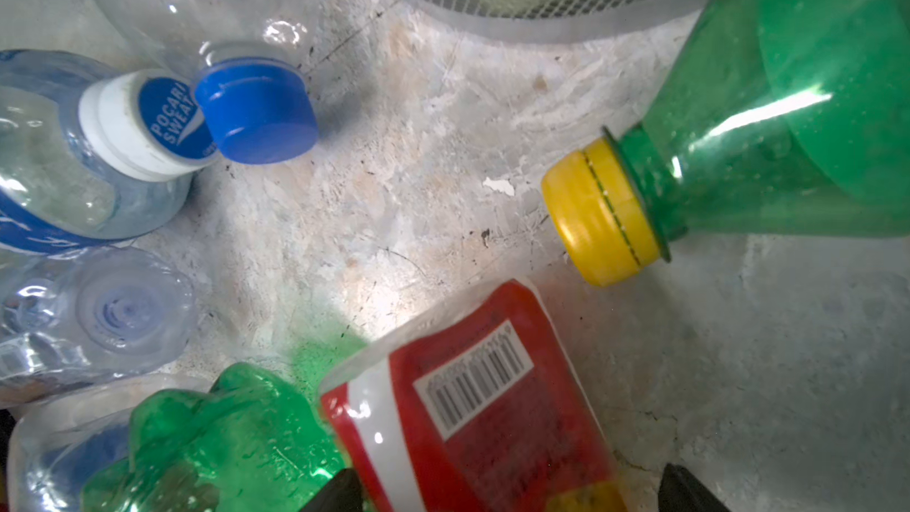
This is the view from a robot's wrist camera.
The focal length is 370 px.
Operator: I need to line up with the green bottle at pixel [794, 101]. How far sideways (cm)?
Robot: right 5.0 centimetres
Operator: what move, relative to the hand itself, reaches the white-capped blue bottle at pixel [85, 142]
Give it in cm.
Robot: left 13.2 centimetres, up 6.9 centimetres, forward 6.3 centimetres
Operator: In the picture from the camera on the wrist, what's the up/down difference between the green bottle at pixel [794, 101] and the gripper's direction line (cm)?
Robot: up 8.3 centimetres
